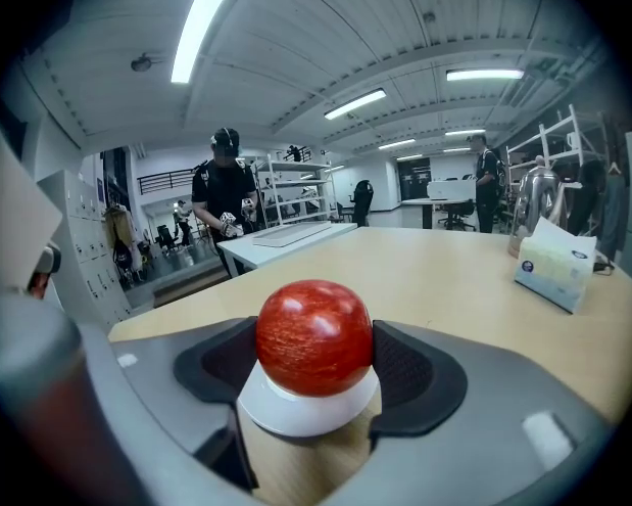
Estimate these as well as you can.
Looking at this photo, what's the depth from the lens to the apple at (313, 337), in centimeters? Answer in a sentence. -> The apple at (313, 337) sits 6.7 centimeters from the camera.
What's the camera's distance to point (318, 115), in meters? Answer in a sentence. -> From the lens, point (318, 115) is about 2.626 meters away.
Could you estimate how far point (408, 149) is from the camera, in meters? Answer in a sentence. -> From the lens, point (408, 149) is about 4.394 meters away.
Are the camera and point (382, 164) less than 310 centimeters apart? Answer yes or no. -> no
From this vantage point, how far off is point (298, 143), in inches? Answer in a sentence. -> Point (298, 143) has a depth from the camera of 139.6 inches.
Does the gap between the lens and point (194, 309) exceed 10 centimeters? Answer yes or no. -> yes
